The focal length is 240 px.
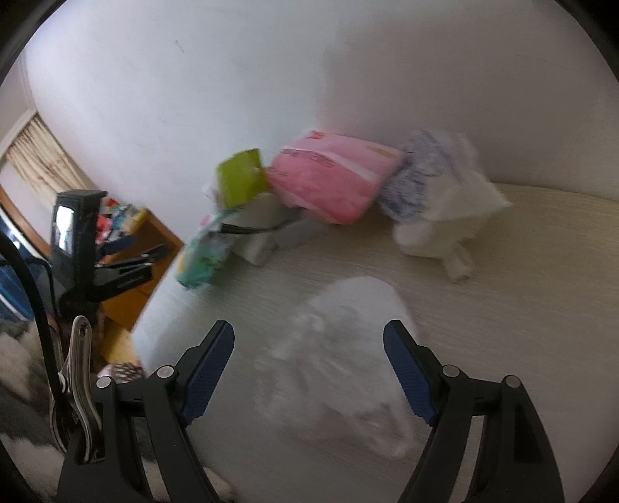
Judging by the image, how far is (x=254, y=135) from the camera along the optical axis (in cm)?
33.7

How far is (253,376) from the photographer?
0.695ft

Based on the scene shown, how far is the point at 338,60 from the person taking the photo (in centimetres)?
18.3

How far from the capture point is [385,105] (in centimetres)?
20.9

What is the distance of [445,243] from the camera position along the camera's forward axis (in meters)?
0.153

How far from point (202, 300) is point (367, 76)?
0.370m

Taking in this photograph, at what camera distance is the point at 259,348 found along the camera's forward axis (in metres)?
0.231

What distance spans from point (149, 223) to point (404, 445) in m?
1.447

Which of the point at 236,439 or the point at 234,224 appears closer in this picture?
the point at 236,439

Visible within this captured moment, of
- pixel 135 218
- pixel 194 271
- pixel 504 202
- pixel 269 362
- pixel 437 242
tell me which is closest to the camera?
pixel 504 202

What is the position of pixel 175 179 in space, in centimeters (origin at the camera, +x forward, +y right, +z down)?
(60.8, -40.8, -24.5)

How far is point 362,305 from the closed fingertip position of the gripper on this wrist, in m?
0.084

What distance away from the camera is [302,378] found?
187 millimetres

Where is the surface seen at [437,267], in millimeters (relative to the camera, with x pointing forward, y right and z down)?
(184, 108, 6)

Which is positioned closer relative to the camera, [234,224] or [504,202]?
[504,202]

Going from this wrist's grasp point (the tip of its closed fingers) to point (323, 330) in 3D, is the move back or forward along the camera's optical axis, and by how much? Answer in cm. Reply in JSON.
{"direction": "forward", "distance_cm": 7.7}

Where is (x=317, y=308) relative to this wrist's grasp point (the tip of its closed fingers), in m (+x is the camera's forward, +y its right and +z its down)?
(0.096, 0.005, 0.009)

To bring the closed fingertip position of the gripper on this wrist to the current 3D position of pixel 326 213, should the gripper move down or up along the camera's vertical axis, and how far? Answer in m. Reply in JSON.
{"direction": "up", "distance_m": 0.078}

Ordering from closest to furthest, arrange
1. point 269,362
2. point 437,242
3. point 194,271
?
1. point 437,242
2. point 269,362
3. point 194,271

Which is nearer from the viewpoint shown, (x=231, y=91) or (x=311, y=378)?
(x=311, y=378)

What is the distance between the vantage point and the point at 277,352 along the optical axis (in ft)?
0.711

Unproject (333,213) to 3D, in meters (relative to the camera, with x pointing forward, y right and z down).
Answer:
(0.206, 0.020, -0.041)

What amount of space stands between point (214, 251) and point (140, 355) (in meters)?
0.267

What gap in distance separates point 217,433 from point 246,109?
417 mm

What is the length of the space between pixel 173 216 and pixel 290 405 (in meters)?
1.003

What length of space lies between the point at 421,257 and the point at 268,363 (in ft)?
0.572

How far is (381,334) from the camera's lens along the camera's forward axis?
17.6cm
